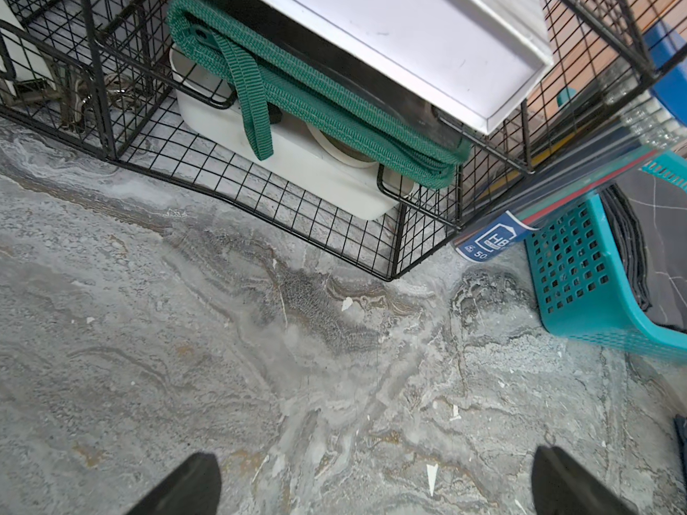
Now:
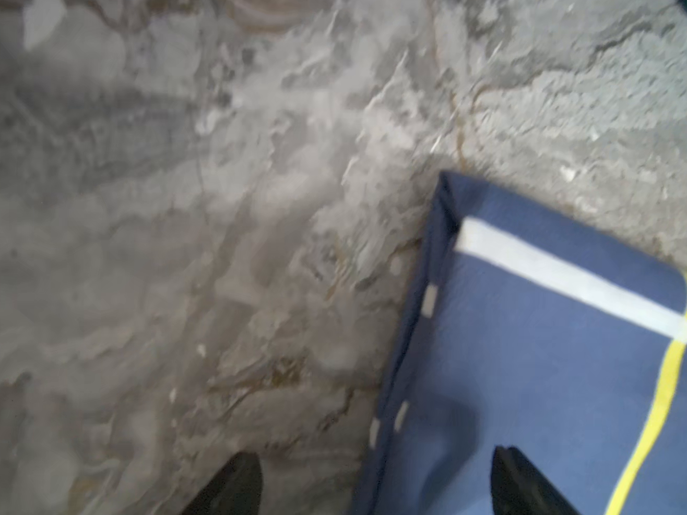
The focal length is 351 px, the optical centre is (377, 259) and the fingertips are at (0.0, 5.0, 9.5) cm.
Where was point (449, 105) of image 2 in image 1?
[455, 348]
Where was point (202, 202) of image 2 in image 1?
[376, 364]
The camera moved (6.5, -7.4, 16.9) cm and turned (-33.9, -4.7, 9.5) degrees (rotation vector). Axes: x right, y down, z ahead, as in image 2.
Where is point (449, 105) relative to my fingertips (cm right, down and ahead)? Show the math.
Match in image 1: (455, 348)
Lens distortion: small
Without the rotation = (455, 348) rotated by (33.9, 4.7, -9.5) degrees = (487, 116)
Parallax in x = 487 - 449 = 38 px
Pixels from centre = 487 - 377 = 110 px
Depth = (focal length * move right - pixels from centre * move ahead) / parallax = (351 * 6.5 - 110 * 16.9) / 38 = (2281.5 - 1859) / 38 = 422.5 / 38 = 11.1 cm
Right of the camera: about 2.3 cm
Down from the camera: about -4.6 cm
Offset = (right, down, depth) - fingertips = (2.3, -4.6, 11.1) - (0.0, 5.0, 9.5) = (2.3, -9.6, 1.6) cm
Between the fingers? no
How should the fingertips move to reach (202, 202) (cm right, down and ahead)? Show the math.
Match in image 1: (376, 364)
Lens distortion: small
Without the rotation = (376, 364) rotated by (33.9, 4.7, -9.5) degrees = (405, 147)
Parallax in x = 405 - 202 = 203 px
Pixels from centre = 405 - 377 = 28 px
Depth = (focal length * move right - pixels from centre * move ahead) / parallax = (351 * 6.5 - 28 * 16.9) / 203 = (2281.5 - 473.2) / 203 = 1808.3 / 203 = 8.9 cm
Right of the camera = (x - centre x) * depth / focal length = (202 - 377) * 8.9 / 351 = -4.4 cm
Down from the camera = (y - centre y) * depth / focal length = (202 - 259) * 8.9 / 351 = -1.4 cm
Offset = (right, down, depth) - fingertips = (-4.4, -1.4, 8.9) - (0.0, 5.0, 9.5) = (-4.4, -6.4, -0.6) cm
Between the fingers? no
